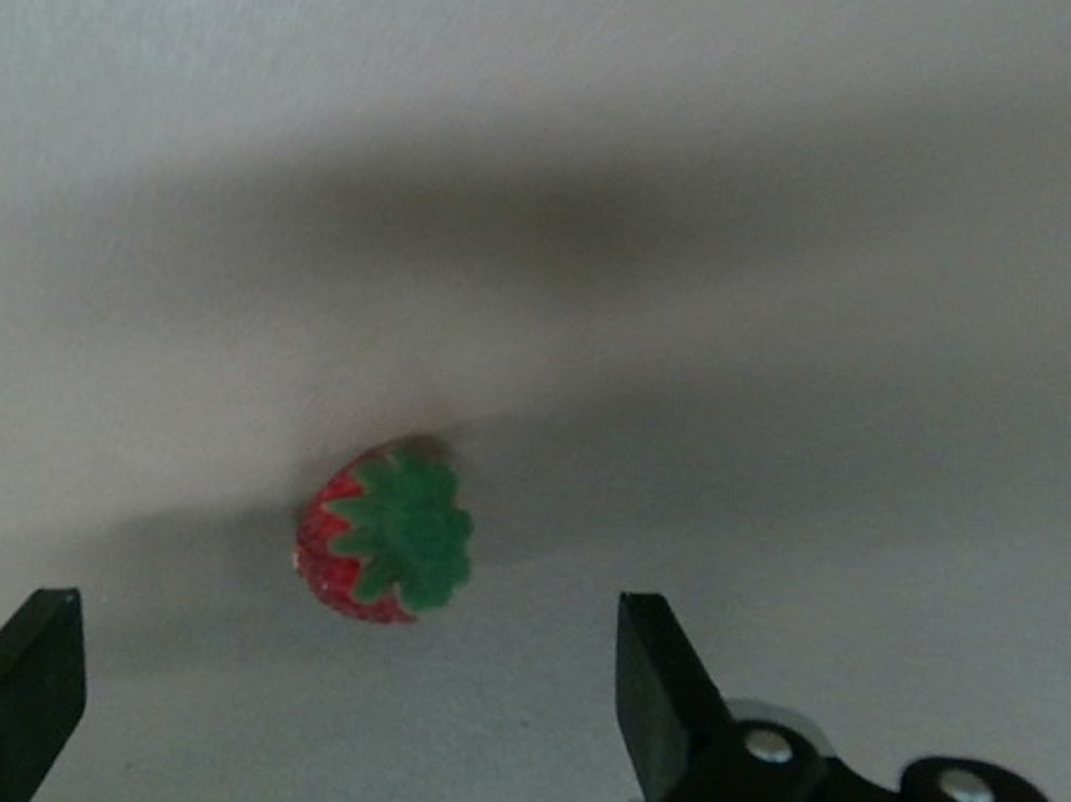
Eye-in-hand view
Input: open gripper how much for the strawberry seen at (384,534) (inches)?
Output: Roughly 1.3 inches
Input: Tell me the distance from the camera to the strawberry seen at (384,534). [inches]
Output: Roughly 6.7 inches
